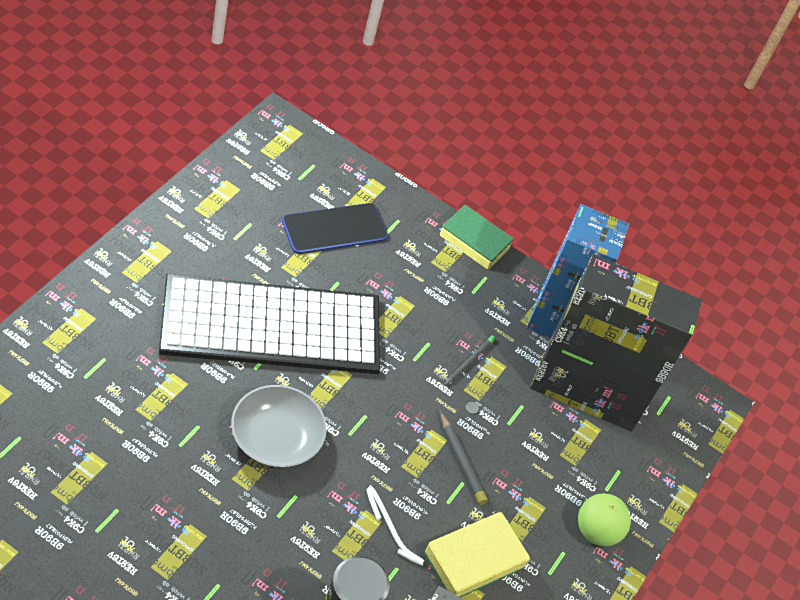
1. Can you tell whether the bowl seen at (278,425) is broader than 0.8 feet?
Nope
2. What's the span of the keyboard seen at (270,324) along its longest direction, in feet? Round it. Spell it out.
One foot
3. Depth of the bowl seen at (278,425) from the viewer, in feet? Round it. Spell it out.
Six feet
